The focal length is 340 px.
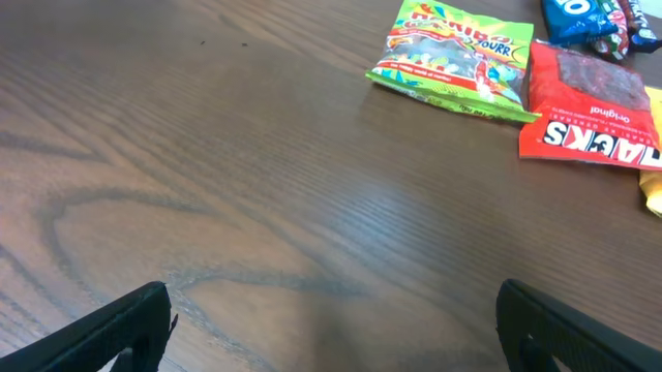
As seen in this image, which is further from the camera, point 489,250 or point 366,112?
point 366,112

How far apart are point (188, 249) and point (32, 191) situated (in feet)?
0.36

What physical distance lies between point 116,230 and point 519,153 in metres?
0.30

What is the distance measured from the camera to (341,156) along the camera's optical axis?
0.25 metres

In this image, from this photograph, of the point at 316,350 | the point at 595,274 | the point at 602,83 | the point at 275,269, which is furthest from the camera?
the point at 602,83

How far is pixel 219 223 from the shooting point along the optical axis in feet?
0.70

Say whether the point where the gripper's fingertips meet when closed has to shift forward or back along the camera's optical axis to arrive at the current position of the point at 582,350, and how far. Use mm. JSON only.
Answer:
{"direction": "back", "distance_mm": 31}

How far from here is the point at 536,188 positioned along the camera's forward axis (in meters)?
0.26

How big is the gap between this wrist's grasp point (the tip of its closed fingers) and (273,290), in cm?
10.7

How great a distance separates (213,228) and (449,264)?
15.2 centimetres

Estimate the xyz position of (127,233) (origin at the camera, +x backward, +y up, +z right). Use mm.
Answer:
(-203, -30, -122)

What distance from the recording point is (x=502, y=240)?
0.23 meters

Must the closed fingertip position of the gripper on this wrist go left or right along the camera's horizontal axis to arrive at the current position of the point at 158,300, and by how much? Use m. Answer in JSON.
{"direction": "left", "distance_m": 0.046}

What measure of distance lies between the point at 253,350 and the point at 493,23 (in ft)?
1.29

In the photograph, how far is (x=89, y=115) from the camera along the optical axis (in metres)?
0.25

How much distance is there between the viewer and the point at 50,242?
194 mm

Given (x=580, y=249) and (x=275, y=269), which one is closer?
(x=275, y=269)

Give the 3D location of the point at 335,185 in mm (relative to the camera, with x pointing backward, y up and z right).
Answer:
(-239, -1, 5)

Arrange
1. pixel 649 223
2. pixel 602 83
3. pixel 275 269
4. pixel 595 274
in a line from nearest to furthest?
pixel 275 269 < pixel 595 274 < pixel 649 223 < pixel 602 83

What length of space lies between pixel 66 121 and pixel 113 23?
12.4cm

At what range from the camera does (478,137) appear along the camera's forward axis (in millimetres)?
281

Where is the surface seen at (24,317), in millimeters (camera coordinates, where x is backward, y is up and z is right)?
(-172, -69, -157)

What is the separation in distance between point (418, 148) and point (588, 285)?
0.15m

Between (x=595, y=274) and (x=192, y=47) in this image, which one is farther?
(x=192, y=47)

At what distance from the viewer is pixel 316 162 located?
0.25 meters

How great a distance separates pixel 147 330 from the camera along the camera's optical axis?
0.09 metres

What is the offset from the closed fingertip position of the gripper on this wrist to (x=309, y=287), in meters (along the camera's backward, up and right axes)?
(-0.102, -0.026, -0.010)
